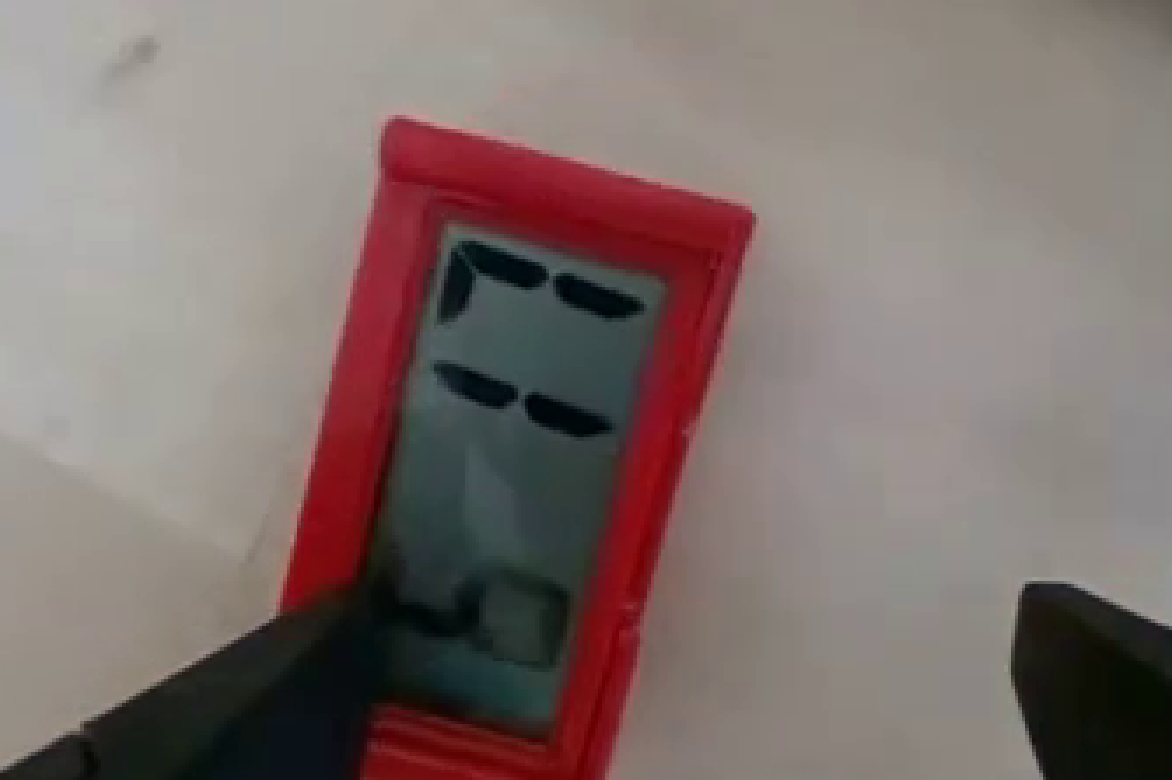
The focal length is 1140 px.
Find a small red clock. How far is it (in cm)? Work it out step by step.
Location: (547, 271)
Edges: (319, 434), (664, 525)
Apparent size = √((664 − 319)² + (525 − 434)²) = 357 px
Physical size ≈ 3.3 cm
Distance = focal length × physical size ÷ apparent size = 1140 × 3.3 ÷ 357 = 10.5 cm
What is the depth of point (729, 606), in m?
0.120
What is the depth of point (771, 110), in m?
0.115
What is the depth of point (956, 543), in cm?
11.8
